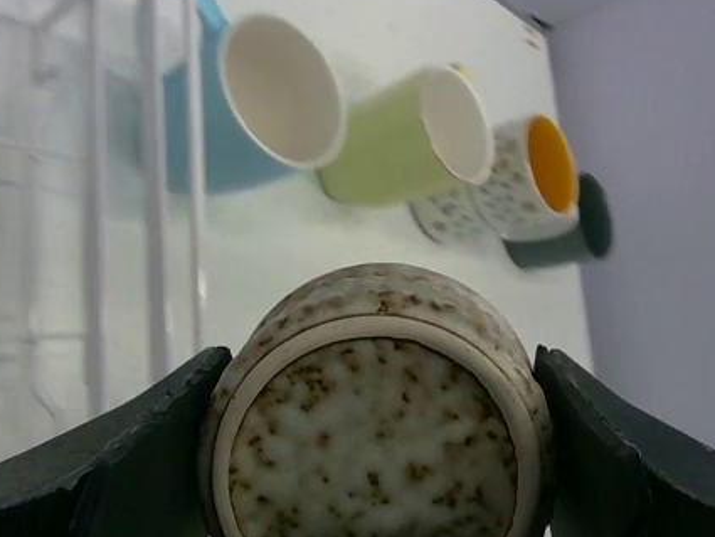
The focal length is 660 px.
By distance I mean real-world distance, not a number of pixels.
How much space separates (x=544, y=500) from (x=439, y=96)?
38.7cm

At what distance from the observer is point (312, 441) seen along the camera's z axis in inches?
4.38

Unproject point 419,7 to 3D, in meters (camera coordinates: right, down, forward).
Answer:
(0.061, -0.255, 0.640)

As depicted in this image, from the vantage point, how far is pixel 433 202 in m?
0.55

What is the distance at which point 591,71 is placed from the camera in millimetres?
870

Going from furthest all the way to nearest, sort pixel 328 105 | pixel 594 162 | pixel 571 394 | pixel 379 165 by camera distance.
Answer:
pixel 594 162 → pixel 379 165 → pixel 328 105 → pixel 571 394

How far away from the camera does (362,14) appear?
0.57 metres

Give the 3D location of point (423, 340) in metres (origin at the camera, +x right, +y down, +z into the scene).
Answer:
(0.011, 0.012, 0.107)

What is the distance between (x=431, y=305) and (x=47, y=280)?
0.28 m

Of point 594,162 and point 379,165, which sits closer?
point 379,165

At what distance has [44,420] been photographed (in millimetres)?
327

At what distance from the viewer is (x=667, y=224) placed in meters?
0.78

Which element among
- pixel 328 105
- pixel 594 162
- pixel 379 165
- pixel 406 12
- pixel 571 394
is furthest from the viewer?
pixel 594 162

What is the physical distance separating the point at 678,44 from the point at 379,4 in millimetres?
432

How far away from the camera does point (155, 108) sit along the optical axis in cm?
28.2

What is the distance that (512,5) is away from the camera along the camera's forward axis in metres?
0.83

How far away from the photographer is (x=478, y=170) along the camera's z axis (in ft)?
1.49

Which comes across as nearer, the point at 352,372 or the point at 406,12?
the point at 352,372

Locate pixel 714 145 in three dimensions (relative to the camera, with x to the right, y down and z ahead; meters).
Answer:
(0.427, -0.147, 0.749)

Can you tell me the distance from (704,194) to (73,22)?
0.69 meters

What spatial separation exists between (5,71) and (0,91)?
0.01 meters

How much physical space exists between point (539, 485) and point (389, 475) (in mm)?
25

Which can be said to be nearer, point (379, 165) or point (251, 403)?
point (251, 403)
